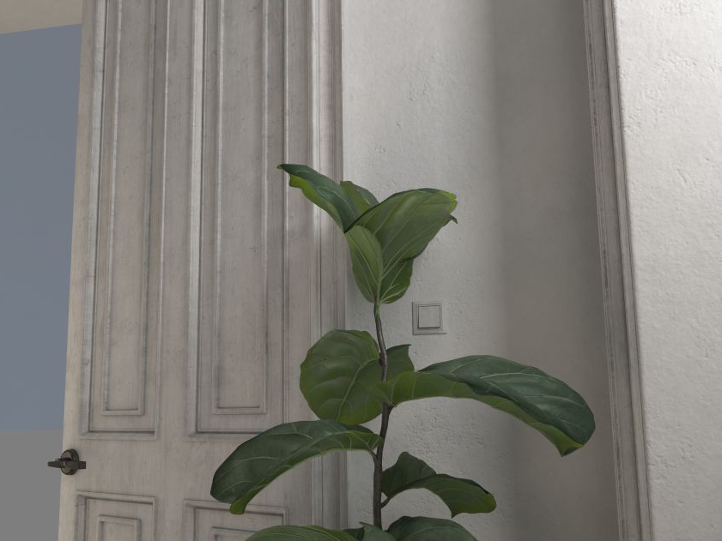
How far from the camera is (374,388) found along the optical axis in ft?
4.51

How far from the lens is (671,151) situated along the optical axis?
137cm

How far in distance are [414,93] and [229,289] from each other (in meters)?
0.73

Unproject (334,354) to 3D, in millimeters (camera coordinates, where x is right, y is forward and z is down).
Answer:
(-57, 1632, 180)

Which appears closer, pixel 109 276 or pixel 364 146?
pixel 364 146

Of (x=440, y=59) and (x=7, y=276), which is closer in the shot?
(x=440, y=59)

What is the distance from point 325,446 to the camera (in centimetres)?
134

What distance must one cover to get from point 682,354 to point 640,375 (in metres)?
0.08

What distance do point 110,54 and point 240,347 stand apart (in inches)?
46.9

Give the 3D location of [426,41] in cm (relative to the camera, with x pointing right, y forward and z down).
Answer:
(16, 191, -58)

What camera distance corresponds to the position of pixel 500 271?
1.78 metres

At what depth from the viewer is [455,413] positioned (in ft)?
5.74

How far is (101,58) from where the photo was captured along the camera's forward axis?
2.60 meters

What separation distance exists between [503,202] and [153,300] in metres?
1.10

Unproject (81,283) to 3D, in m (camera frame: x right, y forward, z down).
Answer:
(-0.90, 2.48, 0.04)

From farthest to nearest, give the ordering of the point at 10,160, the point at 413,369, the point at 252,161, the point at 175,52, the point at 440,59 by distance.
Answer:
the point at 10,160, the point at 175,52, the point at 252,161, the point at 440,59, the point at 413,369

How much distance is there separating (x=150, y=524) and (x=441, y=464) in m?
0.93

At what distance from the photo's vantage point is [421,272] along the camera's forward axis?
1.82m

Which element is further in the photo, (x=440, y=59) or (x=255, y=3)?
(x=255, y=3)

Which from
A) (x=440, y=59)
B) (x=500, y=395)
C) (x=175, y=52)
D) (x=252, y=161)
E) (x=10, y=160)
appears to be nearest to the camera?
(x=500, y=395)

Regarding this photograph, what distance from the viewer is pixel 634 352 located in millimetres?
1344

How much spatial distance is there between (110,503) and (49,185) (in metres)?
42.2

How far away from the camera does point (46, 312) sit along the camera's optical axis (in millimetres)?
42076
